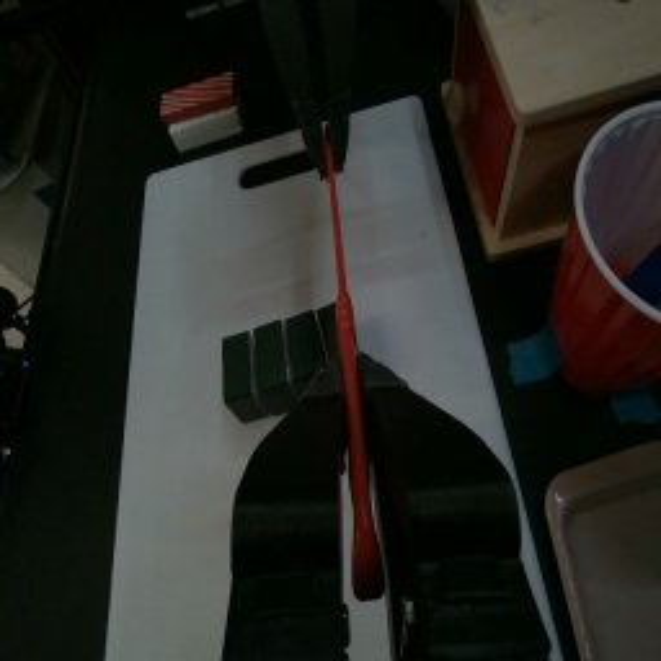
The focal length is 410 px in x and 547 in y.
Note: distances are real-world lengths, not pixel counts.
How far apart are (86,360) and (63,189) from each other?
176 mm

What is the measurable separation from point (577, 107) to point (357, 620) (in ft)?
0.837

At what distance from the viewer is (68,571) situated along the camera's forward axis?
0.941ft

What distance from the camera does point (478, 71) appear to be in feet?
0.933

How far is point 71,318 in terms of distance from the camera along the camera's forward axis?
373mm

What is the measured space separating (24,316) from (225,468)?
0.252 metres

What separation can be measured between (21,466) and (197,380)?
0.155 meters

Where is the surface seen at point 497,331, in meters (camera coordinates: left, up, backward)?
(-0.119, 0.000, -0.293)

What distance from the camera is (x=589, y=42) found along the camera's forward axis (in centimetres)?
23.2

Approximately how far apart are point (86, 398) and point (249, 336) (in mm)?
165

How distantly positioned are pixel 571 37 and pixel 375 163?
0.171 metres

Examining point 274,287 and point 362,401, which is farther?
point 274,287

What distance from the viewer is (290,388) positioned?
10.59 inches

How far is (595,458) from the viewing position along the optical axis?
0.824ft

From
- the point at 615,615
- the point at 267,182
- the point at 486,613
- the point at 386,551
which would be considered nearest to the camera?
the point at 486,613

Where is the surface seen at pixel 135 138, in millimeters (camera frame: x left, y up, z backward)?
(223, 163, -452)

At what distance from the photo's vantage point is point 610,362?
219 millimetres

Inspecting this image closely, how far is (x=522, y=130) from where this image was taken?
0.232m

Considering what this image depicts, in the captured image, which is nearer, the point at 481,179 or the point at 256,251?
the point at 481,179

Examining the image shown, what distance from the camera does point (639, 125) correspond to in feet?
0.666

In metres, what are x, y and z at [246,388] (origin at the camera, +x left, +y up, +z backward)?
(0.058, -0.029, -0.270)

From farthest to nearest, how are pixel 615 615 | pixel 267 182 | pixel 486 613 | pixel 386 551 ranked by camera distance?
1. pixel 267 182
2. pixel 615 615
3. pixel 386 551
4. pixel 486 613

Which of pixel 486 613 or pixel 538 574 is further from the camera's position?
pixel 538 574
